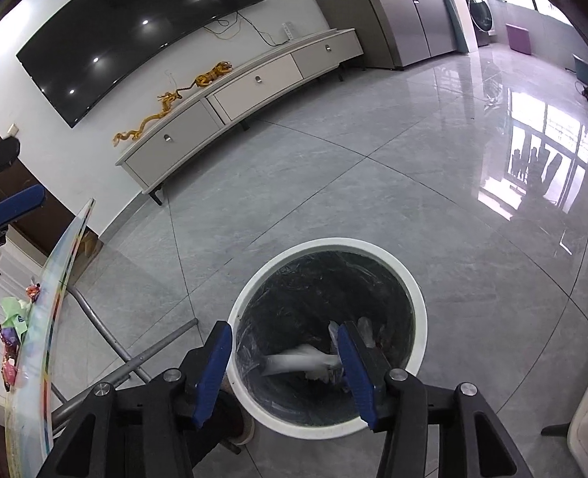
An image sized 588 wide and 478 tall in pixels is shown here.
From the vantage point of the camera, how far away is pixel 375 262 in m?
0.315

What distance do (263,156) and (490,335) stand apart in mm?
1161

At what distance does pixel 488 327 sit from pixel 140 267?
1.362 metres

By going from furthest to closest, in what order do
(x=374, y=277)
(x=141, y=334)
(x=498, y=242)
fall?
(x=141, y=334), (x=498, y=242), (x=374, y=277)

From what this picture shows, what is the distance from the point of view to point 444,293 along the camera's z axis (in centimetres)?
47.8

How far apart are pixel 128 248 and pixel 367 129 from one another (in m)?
1.455

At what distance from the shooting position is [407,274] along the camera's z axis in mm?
272

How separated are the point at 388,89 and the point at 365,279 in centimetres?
138.0

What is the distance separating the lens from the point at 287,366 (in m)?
0.349

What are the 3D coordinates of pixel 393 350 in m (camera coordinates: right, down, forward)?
(0.154, 0.167, 0.335)

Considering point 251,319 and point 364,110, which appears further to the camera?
point 364,110

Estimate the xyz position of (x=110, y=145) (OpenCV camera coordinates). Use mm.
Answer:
(-1214, -670, 1264)

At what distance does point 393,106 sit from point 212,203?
100.8 centimetres

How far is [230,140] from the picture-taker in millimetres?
1527

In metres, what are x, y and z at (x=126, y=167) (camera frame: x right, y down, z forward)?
(-0.966, -0.443, 1.177)

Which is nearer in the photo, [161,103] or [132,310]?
[132,310]

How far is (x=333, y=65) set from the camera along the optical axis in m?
1.444

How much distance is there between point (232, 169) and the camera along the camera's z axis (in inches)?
49.06

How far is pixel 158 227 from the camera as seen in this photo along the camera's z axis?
122.6cm

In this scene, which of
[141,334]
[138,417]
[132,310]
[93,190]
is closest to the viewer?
[138,417]

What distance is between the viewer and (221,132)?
4.525 feet

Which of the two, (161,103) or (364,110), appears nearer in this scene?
(364,110)

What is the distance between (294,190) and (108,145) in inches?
53.78
